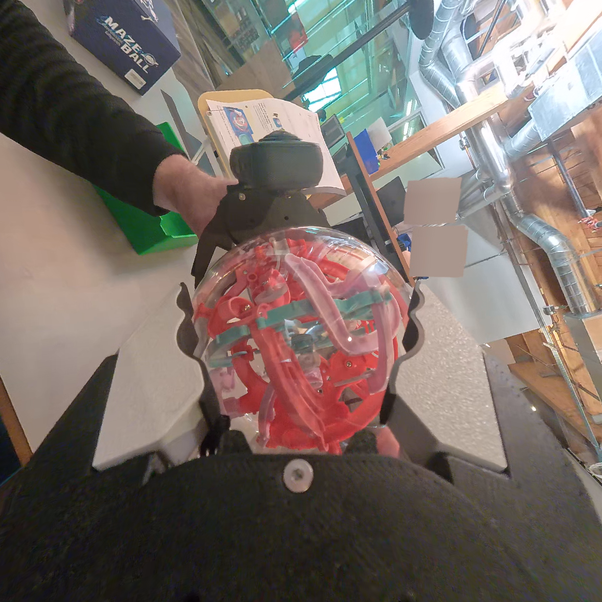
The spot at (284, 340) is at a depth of 13 centimetres.
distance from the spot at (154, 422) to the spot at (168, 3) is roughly 509 centimetres
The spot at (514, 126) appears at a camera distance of 286 centimetres.
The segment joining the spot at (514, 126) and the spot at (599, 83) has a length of 165 centimetres.
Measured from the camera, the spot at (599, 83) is 150 centimetres away.
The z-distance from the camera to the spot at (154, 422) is 6 centimetres.
